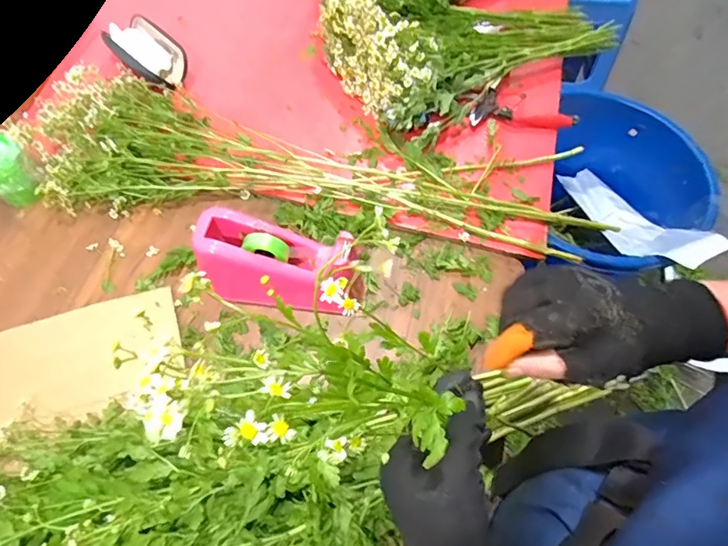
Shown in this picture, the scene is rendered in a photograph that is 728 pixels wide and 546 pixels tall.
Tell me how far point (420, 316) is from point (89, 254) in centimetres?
45.9

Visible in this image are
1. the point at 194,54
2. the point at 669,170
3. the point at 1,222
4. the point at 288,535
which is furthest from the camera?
the point at 669,170

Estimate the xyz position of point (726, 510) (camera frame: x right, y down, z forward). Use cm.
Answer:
(13.5, 8.8, 17.7)

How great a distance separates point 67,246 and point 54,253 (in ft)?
0.056

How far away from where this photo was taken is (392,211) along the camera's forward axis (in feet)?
2.174

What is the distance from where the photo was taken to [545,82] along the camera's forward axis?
0.828 metres

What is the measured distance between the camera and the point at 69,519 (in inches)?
16.51

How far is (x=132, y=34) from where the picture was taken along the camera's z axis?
828mm

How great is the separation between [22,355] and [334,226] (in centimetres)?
41.5

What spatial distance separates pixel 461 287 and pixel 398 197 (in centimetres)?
15.2

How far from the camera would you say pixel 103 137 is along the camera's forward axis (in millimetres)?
659

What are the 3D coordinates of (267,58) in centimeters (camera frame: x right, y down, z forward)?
(-17.2, -38.0, 84.1)

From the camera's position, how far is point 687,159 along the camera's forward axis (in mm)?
1207

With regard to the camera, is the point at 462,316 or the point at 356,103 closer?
the point at 462,316

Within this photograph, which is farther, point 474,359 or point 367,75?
point 367,75

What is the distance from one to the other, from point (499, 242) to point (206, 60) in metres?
0.594

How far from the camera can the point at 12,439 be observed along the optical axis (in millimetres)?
520

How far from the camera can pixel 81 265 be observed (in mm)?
644

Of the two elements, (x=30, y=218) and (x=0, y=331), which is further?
(x=30, y=218)

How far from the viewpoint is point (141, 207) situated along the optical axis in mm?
685

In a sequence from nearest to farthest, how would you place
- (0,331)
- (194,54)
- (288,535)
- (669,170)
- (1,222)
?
(288,535), (0,331), (1,222), (194,54), (669,170)

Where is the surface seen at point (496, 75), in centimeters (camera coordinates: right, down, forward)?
(22.5, -33.6, 80.7)

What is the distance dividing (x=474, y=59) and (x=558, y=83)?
0.176m
